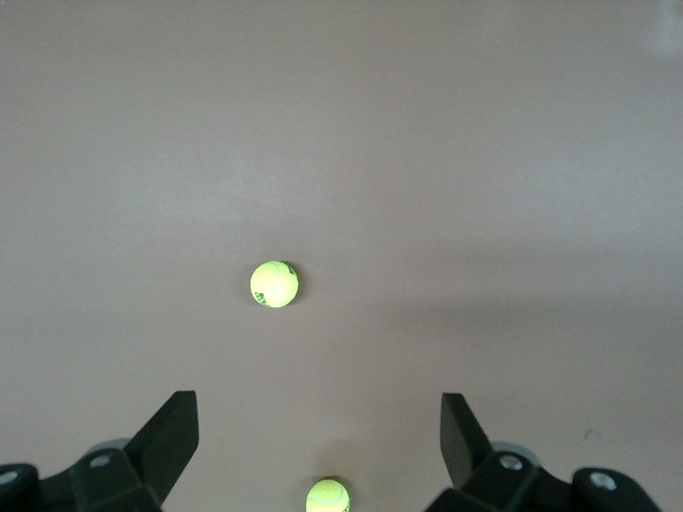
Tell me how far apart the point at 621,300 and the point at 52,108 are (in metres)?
0.912

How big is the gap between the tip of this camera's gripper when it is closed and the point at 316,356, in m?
0.494

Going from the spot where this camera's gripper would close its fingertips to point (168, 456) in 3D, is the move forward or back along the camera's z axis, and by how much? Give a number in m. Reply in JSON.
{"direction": "back", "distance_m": 0.035}

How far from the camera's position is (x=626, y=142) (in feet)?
1.980

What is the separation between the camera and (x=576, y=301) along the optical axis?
2.064 ft

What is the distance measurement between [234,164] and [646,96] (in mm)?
612

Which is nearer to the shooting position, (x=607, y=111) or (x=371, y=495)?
(x=607, y=111)

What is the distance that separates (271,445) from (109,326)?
321mm

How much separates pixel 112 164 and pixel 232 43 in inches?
10.12

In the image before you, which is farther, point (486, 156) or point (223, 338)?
point (223, 338)

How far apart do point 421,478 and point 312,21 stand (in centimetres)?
72.4

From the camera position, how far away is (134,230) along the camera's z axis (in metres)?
0.635

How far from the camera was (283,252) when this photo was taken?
633 mm

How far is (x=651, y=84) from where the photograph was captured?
0.595 metres

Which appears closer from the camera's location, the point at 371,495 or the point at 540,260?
the point at 540,260

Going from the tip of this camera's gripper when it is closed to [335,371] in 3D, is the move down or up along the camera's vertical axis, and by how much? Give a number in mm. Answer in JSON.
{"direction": "down", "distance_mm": 113}

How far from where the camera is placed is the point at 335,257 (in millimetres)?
632

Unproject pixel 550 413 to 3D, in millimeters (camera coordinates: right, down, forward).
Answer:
(324, 241, 648)

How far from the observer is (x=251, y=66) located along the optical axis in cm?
60.6

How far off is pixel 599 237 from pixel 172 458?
66.3 cm

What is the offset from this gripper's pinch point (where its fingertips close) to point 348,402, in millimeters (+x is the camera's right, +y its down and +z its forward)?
(16, 163, 491)

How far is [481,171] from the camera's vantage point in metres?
0.613

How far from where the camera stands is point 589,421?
64.8cm

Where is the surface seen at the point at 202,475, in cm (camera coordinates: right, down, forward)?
(-23.5, 35.4, 67.7)

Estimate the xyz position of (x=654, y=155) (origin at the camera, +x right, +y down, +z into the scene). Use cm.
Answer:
(45.7, -15.6, 60.4)
